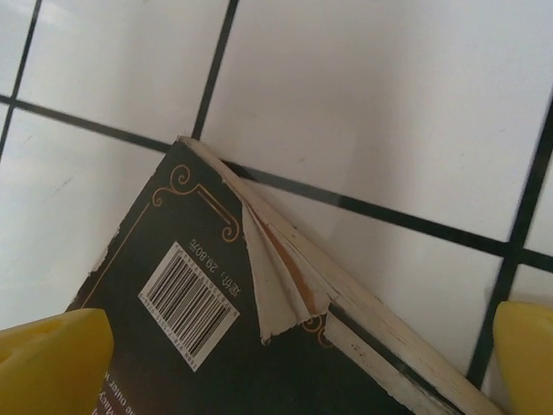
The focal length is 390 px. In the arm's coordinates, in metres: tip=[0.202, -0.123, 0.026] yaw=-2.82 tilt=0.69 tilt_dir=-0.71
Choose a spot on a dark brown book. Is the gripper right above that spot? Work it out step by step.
Dark brown book: pixel (272, 376)
Where the gripper would land: (309, 320)
Error right in the image: about -0.011 m
Error up in the image: about -0.015 m
Image right, in the arm's axes = (cos(yaw), sin(yaw)) = (cos(-2.82), sin(-2.82)) = (-0.949, -0.316)
Image up, in the arm's axes = (-sin(yaw), cos(yaw)) = (0.316, -0.949)
Move = error right * image right + error up * image up = -0.011 * (-0.949, -0.316) + (-0.015) * (0.316, -0.949) = (0.006, 0.018) m
Goal = tip + move = (0.202, -0.123) + (0.006, 0.018) = (0.208, -0.105) m
Length of the move = sqrt(0.006^2 + 0.018^2) = 0.019 m
Lined up (within 0.02 m)? 0.019 < 0.02, so yes
